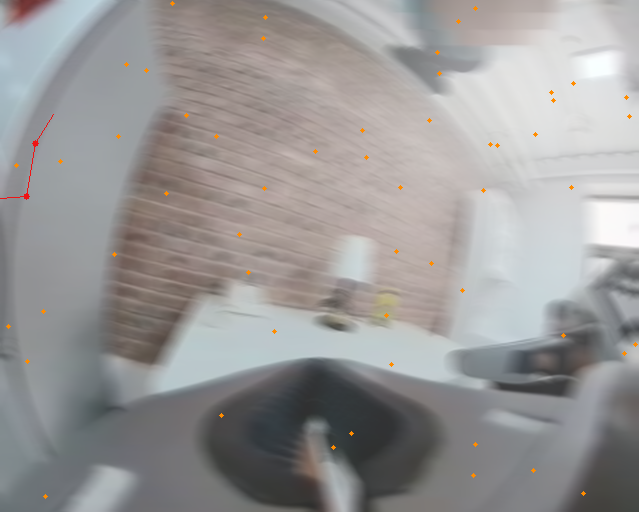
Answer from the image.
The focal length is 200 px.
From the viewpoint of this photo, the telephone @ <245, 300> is 27 inches away.
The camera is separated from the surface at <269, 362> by 16 inches.
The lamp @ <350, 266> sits 29 inches from the camera.
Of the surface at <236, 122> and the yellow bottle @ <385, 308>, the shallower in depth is the surface at <236, 122>.
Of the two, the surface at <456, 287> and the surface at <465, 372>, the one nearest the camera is the surface at <465, 372>.
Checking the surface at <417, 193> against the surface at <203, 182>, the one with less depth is the surface at <203, 182>.
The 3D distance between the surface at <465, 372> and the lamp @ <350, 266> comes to 24 inches.
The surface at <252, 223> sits 33 inches from the camera.
